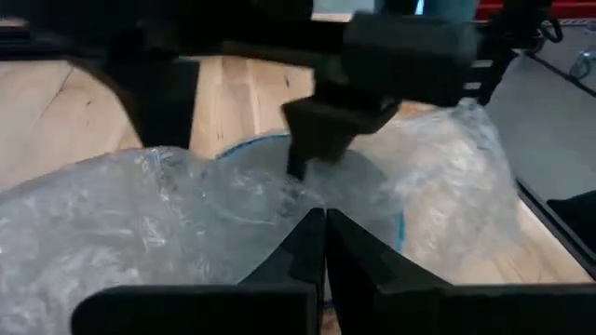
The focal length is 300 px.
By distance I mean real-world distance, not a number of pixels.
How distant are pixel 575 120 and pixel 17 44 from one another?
2.249m

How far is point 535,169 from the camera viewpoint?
132.9cm

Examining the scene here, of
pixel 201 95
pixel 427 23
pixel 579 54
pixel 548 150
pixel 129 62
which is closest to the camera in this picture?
pixel 427 23

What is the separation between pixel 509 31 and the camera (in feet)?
1.758

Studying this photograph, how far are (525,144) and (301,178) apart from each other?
1.730 meters

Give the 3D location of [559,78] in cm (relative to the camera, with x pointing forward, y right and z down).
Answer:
(200.6, 173.9, -61.9)

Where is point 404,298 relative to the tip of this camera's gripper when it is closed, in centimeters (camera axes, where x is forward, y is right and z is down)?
(-6.4, 0.6, 0.1)

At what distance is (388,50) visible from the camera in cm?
7.8

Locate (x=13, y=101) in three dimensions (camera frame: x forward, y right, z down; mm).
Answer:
(310, -298, -71)

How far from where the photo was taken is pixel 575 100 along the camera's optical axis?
1.790 metres

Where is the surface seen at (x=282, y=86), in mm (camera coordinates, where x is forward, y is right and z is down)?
(374, -22, -105)

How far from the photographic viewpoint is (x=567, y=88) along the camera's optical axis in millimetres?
1894

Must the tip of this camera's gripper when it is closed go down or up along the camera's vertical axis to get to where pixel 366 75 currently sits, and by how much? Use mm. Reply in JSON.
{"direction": "up", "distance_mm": 45}

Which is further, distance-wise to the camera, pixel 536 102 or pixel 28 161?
pixel 536 102

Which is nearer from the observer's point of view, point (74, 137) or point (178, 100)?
point (178, 100)

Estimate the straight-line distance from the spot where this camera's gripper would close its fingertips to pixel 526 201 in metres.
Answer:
0.244

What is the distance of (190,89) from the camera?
0.174 metres

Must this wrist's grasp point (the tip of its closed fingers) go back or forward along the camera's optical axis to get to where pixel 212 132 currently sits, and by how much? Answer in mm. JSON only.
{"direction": "forward", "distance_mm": 186}

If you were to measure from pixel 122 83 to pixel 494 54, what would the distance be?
0.614 meters

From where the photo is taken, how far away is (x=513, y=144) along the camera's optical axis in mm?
1452

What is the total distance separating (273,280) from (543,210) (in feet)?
0.966

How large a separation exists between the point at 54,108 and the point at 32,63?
114 millimetres

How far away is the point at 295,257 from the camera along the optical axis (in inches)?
2.69

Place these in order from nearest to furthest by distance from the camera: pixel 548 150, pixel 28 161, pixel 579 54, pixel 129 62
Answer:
pixel 129 62 → pixel 28 161 → pixel 548 150 → pixel 579 54

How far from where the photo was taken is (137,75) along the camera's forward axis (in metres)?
0.144

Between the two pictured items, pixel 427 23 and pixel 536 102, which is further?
pixel 536 102

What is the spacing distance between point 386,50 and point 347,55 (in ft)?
0.035
